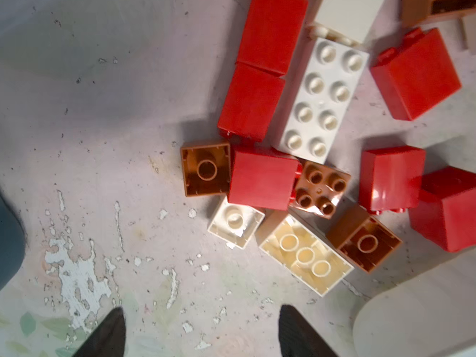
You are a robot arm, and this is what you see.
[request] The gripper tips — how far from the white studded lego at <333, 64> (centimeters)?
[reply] Roughly 14.1 centimeters
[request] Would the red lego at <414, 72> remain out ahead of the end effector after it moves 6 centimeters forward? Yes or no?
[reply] Yes
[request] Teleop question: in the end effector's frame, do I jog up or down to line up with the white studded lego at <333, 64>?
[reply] Up
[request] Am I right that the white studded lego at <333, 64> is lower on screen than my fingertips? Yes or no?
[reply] No
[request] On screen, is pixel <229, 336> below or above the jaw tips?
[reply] Below
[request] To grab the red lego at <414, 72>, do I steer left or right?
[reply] Right
